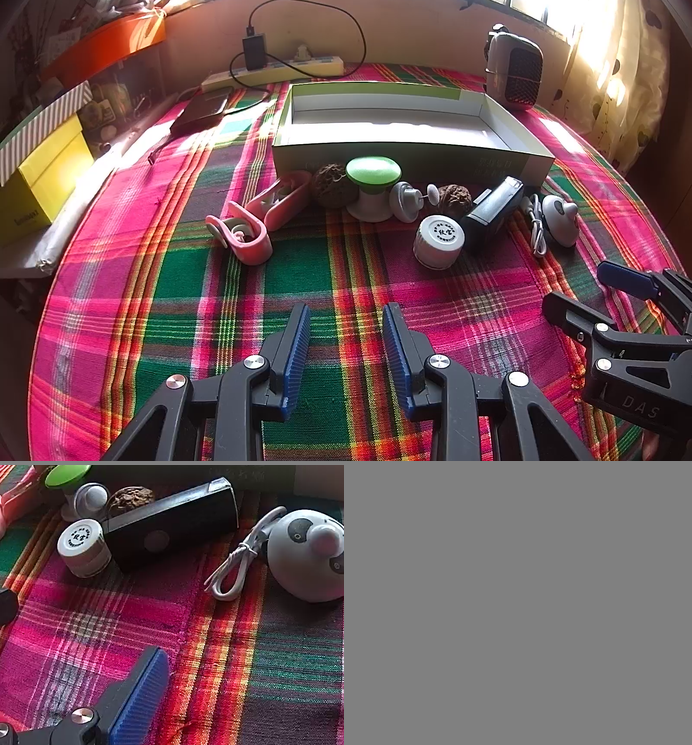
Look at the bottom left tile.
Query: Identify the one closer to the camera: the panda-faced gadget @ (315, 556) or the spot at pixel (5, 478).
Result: the panda-faced gadget @ (315, 556)
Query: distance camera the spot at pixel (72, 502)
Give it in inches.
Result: 7.6 in
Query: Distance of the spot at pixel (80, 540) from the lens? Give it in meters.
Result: 0.159 m
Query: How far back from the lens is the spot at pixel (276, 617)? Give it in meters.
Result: 0.130 m
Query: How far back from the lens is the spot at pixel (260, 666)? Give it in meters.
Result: 0.120 m
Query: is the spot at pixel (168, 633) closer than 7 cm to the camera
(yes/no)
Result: no
